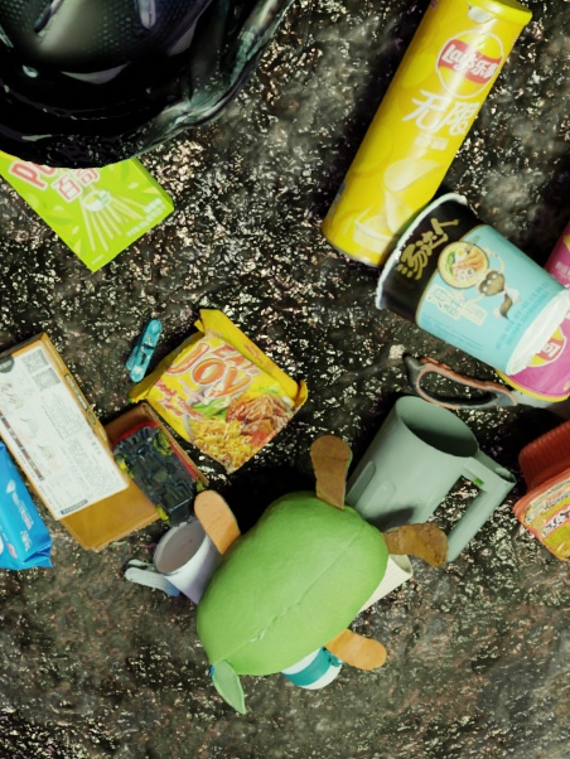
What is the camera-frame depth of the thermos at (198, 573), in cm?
111.3
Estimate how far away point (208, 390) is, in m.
0.97
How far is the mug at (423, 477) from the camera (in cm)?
102.5
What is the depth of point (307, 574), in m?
0.97
